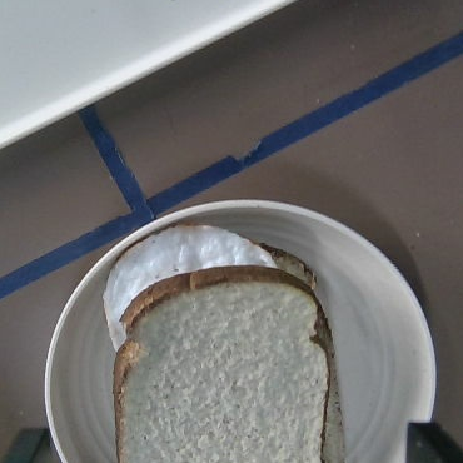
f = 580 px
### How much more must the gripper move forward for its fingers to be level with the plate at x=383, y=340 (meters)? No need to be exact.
0.14 m.

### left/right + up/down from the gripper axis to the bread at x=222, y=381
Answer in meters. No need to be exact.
0.01 m to the right, 0.03 m down.

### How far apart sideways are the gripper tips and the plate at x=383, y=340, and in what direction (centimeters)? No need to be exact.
9 cm to the right.

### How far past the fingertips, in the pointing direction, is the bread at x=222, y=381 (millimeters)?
113 mm.

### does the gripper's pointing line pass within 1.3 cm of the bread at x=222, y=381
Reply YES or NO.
NO.

